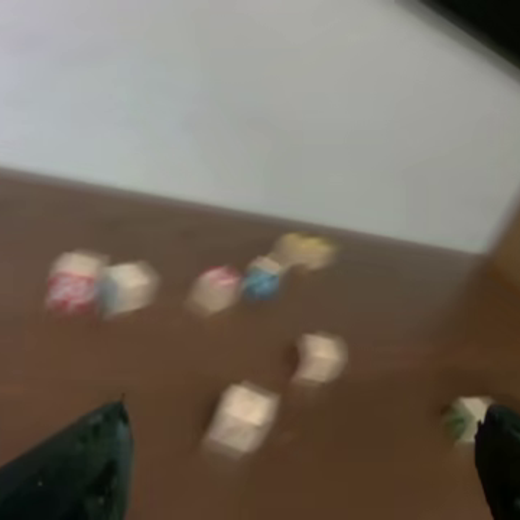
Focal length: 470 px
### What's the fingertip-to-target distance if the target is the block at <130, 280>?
13.7 in

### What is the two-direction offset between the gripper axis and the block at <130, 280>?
6.0 in left, then 4.9 in down

